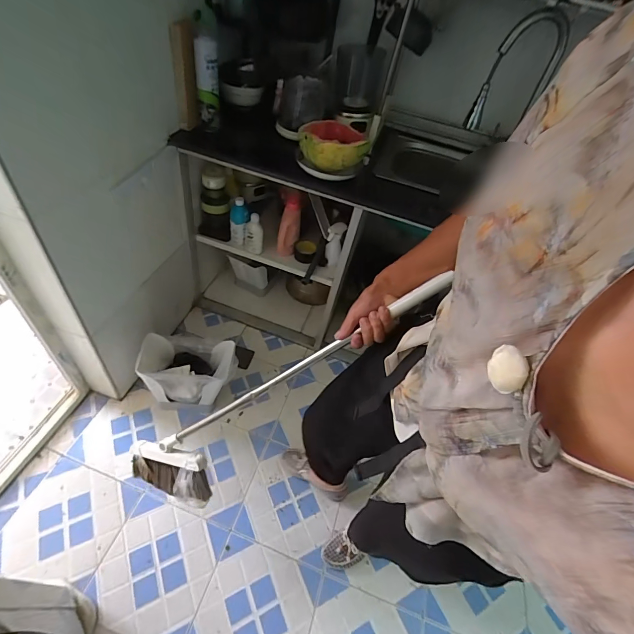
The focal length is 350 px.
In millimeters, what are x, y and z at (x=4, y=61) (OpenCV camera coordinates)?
(-968, -792, 1009)

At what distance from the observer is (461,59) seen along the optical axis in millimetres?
1077

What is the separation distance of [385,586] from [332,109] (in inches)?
60.54

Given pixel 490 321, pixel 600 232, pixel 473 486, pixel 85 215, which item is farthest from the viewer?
pixel 85 215

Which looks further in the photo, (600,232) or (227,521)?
(227,521)

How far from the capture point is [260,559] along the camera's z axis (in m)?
1.058

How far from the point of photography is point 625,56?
18.2 cm

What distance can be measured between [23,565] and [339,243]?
1.359 m

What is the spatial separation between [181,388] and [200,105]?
2.972ft

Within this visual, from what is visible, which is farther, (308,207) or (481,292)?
(308,207)

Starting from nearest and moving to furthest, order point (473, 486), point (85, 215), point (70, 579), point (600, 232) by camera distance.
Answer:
point (600, 232), point (473, 486), point (70, 579), point (85, 215)

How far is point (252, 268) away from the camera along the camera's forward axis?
5.060ft

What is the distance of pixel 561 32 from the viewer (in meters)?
0.988

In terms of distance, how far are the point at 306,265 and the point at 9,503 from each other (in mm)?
1223

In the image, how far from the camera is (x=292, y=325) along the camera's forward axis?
1690 millimetres

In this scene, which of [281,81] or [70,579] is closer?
[70,579]

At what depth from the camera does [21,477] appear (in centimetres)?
106.3

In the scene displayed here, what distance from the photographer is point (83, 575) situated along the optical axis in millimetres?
956

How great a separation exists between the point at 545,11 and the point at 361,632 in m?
1.746

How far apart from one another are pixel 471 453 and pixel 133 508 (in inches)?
45.33

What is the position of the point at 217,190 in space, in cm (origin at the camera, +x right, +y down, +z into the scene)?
(-37.6, -47.7, 127.4)

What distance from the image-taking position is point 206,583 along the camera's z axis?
100.2cm

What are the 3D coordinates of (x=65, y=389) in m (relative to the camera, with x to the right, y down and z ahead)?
(-0.956, 0.273, 1.294)
